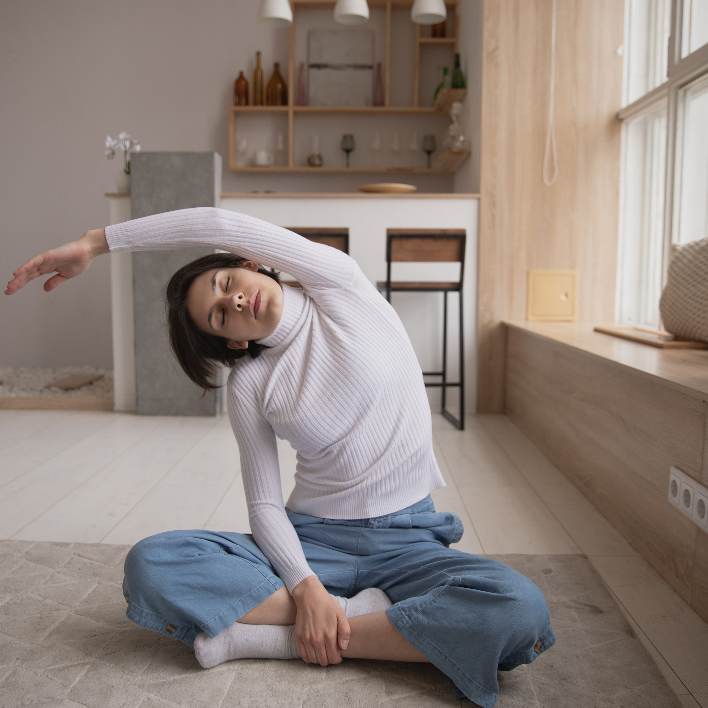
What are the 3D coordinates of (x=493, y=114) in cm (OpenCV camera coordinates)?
(74, -127, 341)

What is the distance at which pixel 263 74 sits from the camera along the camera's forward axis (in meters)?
4.90

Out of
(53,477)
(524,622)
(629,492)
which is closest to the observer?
(524,622)

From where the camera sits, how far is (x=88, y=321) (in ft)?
16.9

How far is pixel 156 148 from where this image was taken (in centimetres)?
498

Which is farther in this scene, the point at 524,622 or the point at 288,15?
the point at 288,15

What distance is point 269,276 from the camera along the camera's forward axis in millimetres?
1231

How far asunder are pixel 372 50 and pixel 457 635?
4708mm

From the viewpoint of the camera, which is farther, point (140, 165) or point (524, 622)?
point (140, 165)

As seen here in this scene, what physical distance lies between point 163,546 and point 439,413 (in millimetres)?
2482

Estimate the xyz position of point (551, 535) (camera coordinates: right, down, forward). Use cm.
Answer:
(57, 52, 185)

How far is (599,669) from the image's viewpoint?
1.19 meters

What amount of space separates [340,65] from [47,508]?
13.1ft

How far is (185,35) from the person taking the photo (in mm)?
4879

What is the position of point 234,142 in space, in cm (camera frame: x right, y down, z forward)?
(-92, -163, 495)

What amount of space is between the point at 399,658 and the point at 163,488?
136 cm

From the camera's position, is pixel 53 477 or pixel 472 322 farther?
pixel 472 322

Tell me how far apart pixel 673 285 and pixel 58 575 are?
2.11 metres

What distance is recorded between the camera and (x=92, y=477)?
7.82 feet

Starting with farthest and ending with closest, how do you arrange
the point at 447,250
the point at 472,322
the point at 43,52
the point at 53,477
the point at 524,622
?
the point at 43,52
the point at 472,322
the point at 447,250
the point at 53,477
the point at 524,622

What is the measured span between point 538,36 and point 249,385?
2.98 m

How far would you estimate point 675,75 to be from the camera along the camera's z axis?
2.70 m

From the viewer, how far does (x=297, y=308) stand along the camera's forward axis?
1.22 meters
